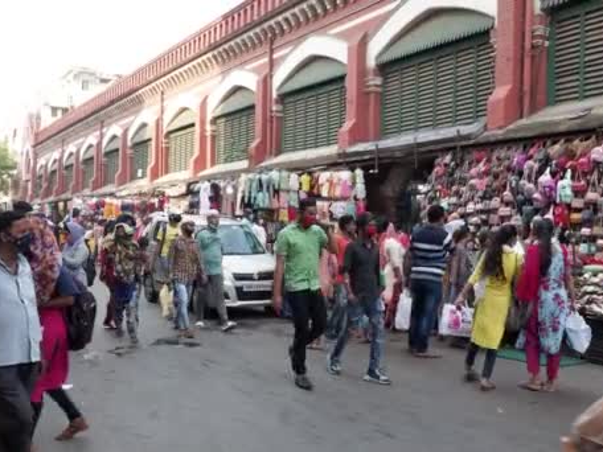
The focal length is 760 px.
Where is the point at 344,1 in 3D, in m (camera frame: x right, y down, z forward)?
(1.09, -5.71, 19.36)

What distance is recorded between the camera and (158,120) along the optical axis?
1290 inches

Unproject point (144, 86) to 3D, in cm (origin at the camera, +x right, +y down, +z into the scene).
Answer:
(-693, -617, 3338)

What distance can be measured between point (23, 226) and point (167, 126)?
27.9m

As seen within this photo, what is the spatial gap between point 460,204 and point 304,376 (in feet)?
22.7

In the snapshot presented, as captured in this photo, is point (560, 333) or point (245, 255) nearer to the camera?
point (560, 333)

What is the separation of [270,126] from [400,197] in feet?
24.1

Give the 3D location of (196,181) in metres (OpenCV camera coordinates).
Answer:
(-3.54, -1.49, 25.50)

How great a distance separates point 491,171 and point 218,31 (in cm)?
1566

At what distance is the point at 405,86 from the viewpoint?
1764cm

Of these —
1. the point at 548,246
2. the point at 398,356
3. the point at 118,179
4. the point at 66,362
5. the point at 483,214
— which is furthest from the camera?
the point at 118,179

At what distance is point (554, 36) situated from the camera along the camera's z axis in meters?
13.5

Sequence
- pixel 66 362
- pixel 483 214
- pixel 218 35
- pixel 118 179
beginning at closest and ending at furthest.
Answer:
pixel 66 362, pixel 483 214, pixel 218 35, pixel 118 179

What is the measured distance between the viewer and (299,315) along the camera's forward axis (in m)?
7.70

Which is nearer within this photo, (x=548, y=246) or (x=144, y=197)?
(x=548, y=246)

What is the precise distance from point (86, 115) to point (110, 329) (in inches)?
1337

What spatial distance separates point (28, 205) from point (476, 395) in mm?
4671

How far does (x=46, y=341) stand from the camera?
5.16m

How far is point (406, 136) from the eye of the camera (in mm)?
17074

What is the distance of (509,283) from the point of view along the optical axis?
26.2 ft

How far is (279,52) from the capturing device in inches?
895

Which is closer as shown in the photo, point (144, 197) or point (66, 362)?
point (66, 362)

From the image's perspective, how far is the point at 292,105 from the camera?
22609 mm
